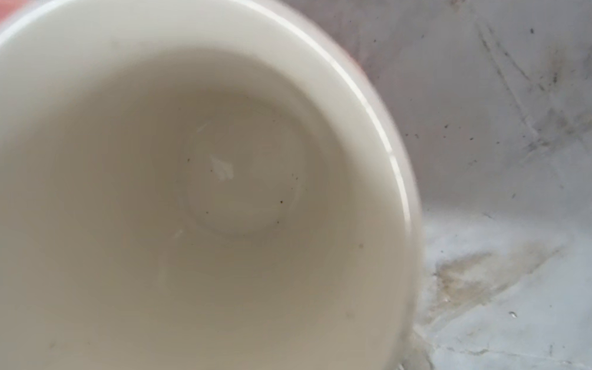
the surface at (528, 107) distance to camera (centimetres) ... 16.6
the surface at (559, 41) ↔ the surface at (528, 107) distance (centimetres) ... 2.6
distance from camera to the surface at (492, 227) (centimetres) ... 17.4
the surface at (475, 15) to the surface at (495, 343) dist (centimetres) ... 13.3
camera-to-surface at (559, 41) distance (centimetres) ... 16.2
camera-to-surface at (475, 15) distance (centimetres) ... 16.0
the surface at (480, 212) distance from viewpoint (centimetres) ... 17.3
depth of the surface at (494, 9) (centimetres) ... 16.0
